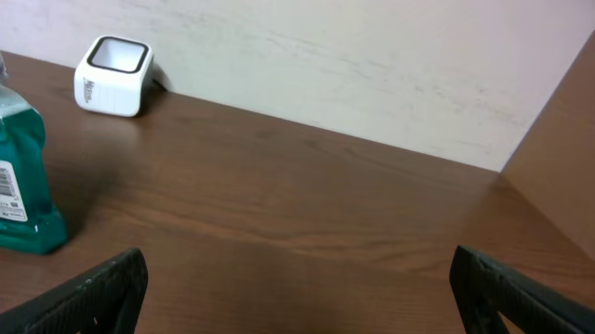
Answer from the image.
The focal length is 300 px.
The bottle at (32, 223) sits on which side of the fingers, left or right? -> Left.
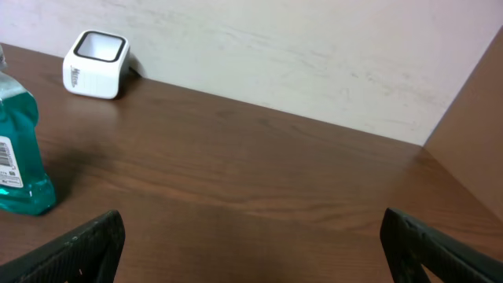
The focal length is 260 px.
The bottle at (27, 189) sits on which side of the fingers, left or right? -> Left.
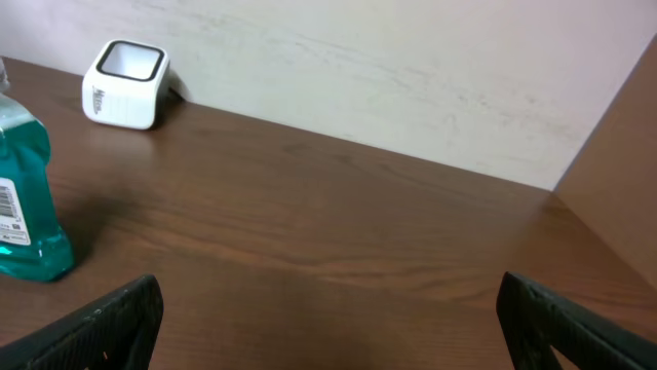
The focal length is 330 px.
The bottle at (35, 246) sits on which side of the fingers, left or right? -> Left.
